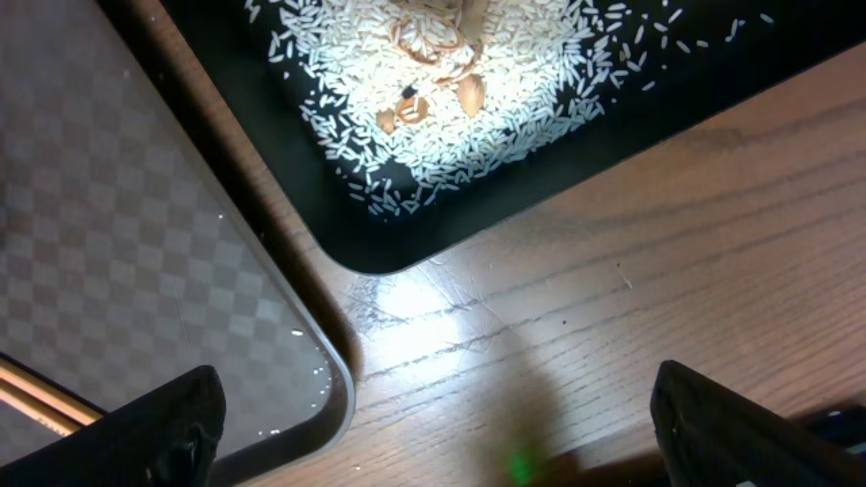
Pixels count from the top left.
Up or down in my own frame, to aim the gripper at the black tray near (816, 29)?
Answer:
up
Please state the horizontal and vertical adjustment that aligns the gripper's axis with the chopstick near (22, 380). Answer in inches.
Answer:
8.9 in to the left, 3.9 in down
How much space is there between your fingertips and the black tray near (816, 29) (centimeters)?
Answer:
20.6 cm
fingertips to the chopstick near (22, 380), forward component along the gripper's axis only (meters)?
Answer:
0.113 m
